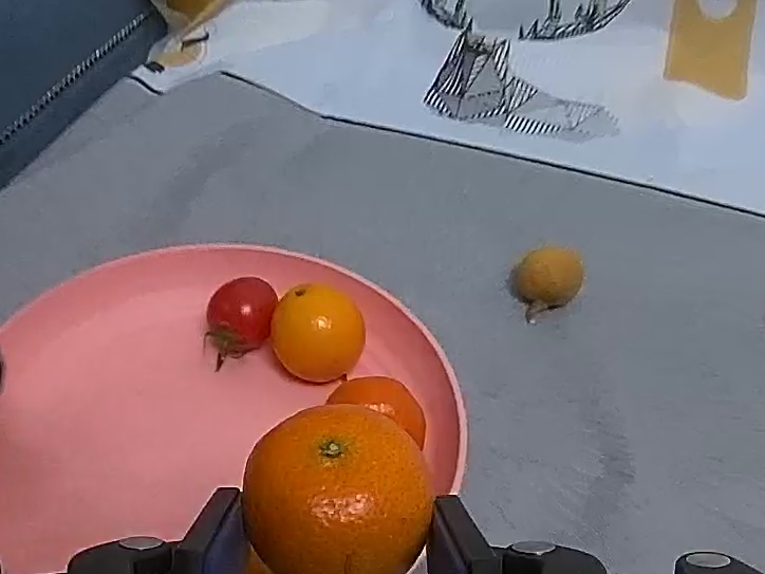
Q: Quick one: is the cherry tomato under 0.08 m wide? Return a boolean.
A: true
Q: In terms of distance to the camera, which is greater: the cherry tomato or the mandarin?
A: the cherry tomato
Q: Measure how far the grey cloth seen at (665, 464) and the pink plate seen at (94, 422) are from each other.
A: 0.229 m
